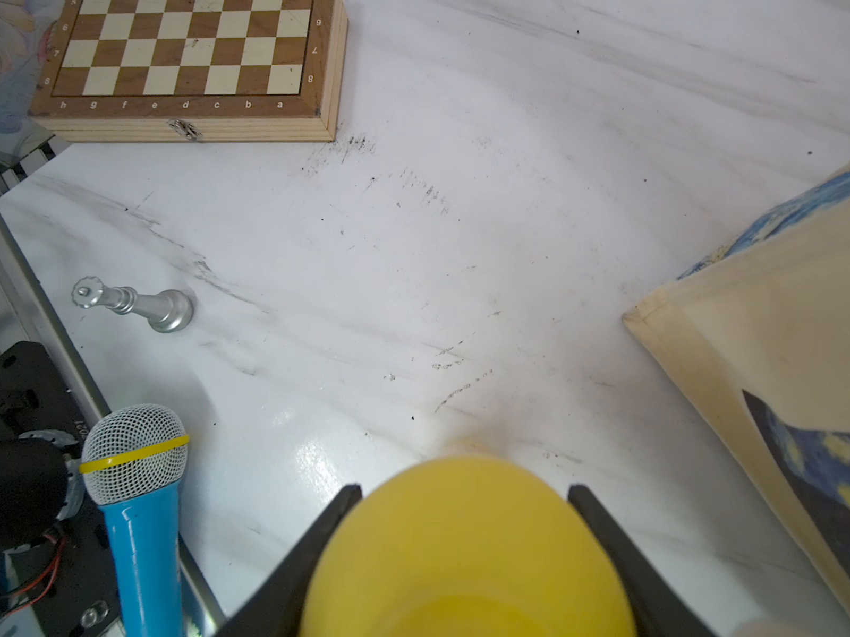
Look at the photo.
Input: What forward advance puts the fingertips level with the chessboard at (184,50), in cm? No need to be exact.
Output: 28 centimetres.
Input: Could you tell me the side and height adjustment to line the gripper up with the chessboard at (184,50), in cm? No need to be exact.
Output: 23 centimetres to the left; 13 centimetres up.
